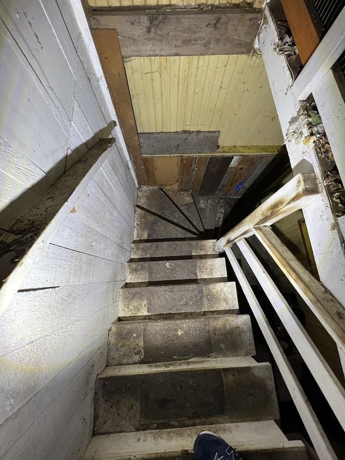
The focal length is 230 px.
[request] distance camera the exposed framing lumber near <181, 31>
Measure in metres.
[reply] about 1.221 m
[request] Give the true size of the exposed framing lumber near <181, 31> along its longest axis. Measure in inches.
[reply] about 33.5 in
